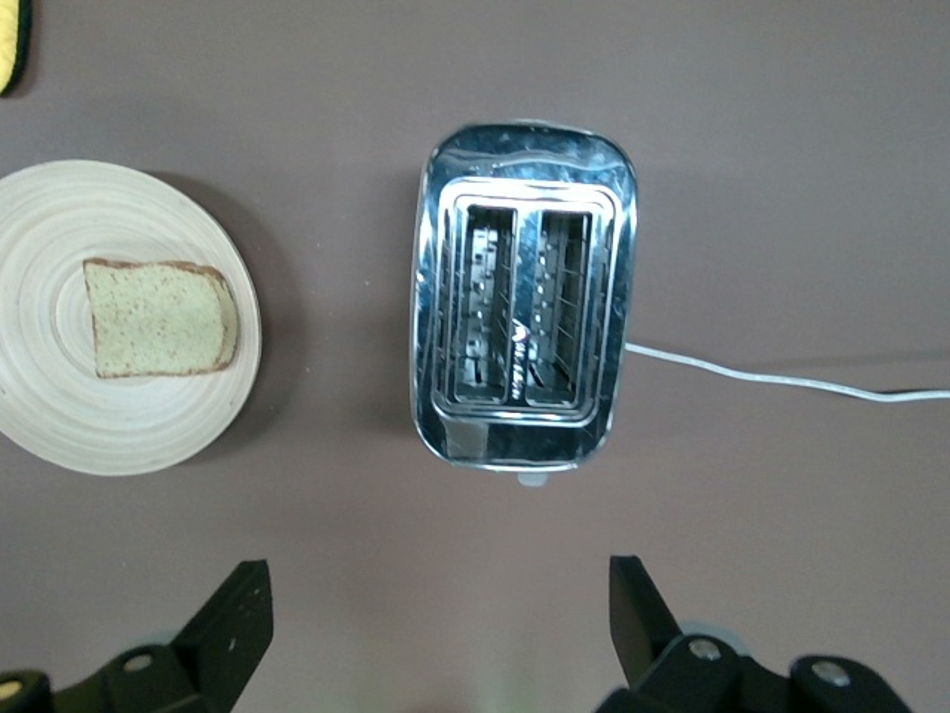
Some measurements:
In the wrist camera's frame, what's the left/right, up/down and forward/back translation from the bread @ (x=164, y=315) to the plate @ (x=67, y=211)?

Left: 0.085m, up: 0.097m, back: 0.012m.

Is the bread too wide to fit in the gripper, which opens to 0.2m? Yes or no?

No.

